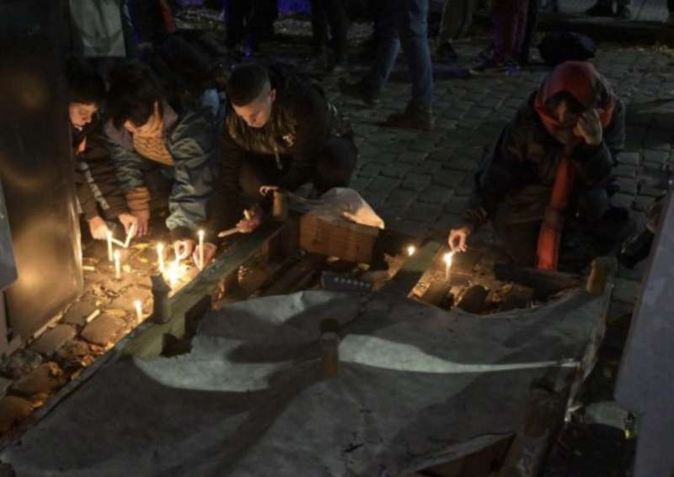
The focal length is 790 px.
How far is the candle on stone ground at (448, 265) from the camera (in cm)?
437.9
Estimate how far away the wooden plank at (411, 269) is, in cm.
406.8
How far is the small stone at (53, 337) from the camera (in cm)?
433.6
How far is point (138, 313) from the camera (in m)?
4.309
